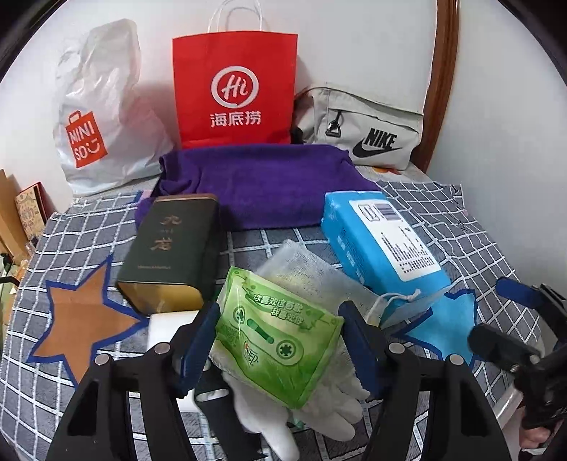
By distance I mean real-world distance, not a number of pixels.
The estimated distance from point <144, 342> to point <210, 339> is 0.123 metres.
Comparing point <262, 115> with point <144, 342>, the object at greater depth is point <262, 115>.
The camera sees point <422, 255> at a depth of 0.195 metres.
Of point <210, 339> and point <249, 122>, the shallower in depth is point <210, 339>.
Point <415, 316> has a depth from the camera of 0.202 metres.
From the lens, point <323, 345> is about 0.100 metres away.
